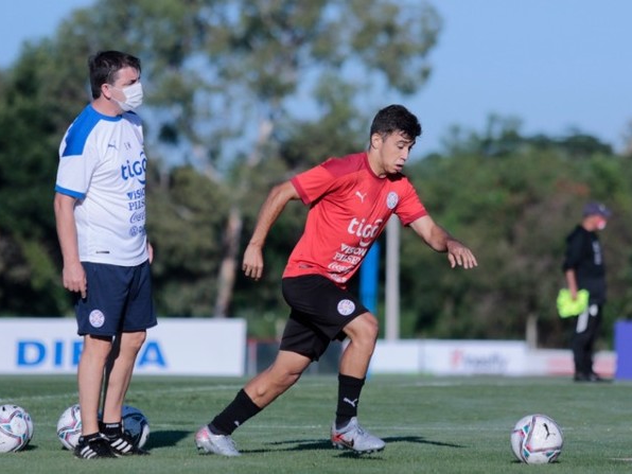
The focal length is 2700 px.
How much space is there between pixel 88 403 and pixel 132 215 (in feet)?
3.61

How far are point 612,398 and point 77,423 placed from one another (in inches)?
431

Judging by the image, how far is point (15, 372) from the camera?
41498 millimetres

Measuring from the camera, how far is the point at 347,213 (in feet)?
51.4

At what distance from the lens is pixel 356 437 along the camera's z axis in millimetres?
15453

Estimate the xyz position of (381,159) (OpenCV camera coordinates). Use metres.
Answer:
(0.38, -0.45, 15.75)

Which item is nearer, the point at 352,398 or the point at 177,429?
the point at 352,398

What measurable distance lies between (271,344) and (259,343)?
0.25m

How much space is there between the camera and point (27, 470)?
13765 mm

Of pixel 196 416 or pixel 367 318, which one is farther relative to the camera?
pixel 196 416

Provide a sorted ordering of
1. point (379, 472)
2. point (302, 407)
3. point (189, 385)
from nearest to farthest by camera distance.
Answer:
point (379, 472) < point (302, 407) < point (189, 385)

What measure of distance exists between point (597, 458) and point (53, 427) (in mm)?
5334

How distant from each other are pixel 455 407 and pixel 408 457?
9.01 m

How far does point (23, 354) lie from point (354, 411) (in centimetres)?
2663

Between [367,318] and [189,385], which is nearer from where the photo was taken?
[367,318]

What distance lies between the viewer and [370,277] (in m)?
51.6

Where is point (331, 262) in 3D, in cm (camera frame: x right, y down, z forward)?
(9, 15, 1577)

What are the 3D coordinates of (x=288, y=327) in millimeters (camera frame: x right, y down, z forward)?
(-159, 529, 15859)

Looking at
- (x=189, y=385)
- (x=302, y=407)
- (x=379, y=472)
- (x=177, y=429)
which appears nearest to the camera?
(x=379, y=472)

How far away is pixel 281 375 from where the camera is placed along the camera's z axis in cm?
1564

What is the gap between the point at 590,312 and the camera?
107 feet

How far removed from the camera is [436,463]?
14.6 meters

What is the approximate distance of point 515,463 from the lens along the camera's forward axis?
1495 centimetres
